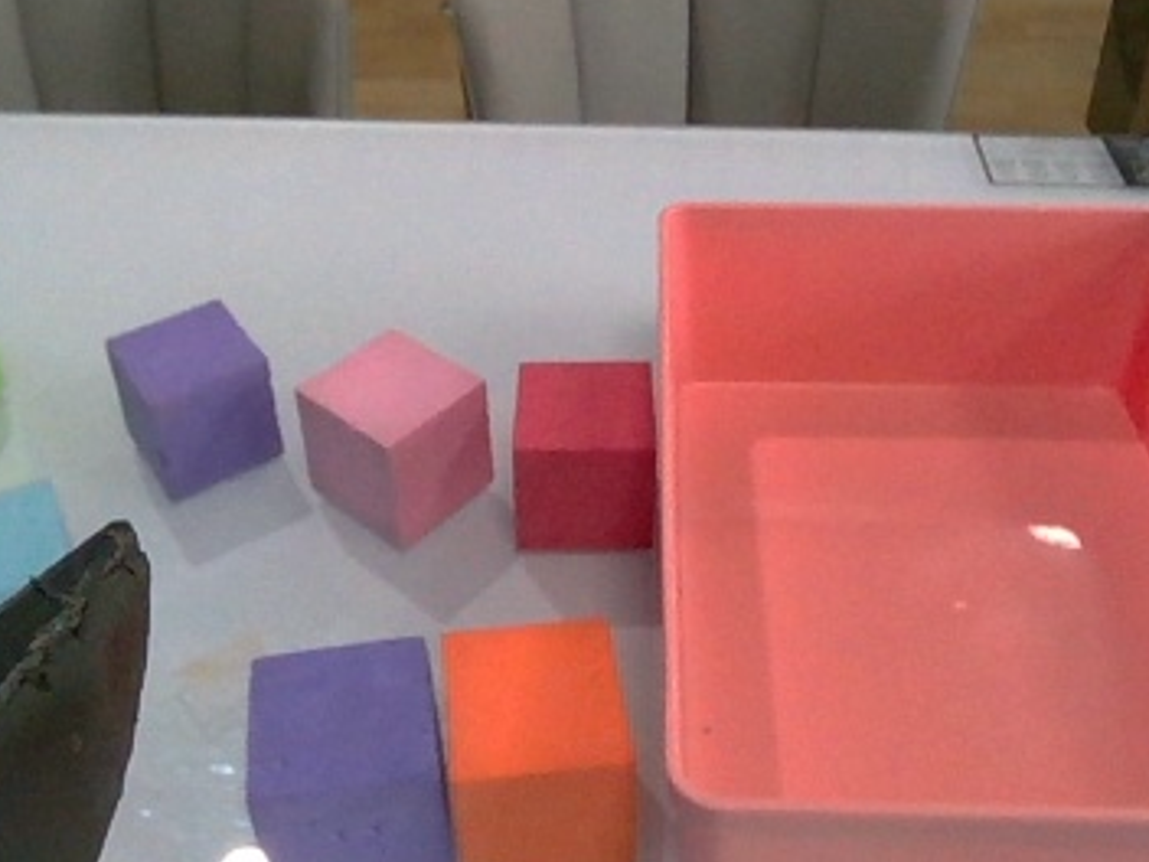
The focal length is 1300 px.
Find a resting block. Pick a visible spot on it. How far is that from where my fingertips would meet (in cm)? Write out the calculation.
Where the fingertips would meet: pixel (681, 581), depth ≈ 10.0 cm
Resting block: pixel (399, 419), depth ≈ 55.8 cm
Ahead = object depth − fingertip depth = 55.8 − 10.0 = 45.8 cm
Right of the fingertips ≈ -8.5 cm
Down from the fingertips ≈ 3.3 cm
Total distance = √(ahead² + right² + down²) = √(45.8² + (-8.5)² + 3.3²) = 46.7 cm
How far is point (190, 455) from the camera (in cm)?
59.5
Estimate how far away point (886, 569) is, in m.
0.56
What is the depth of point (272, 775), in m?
0.41
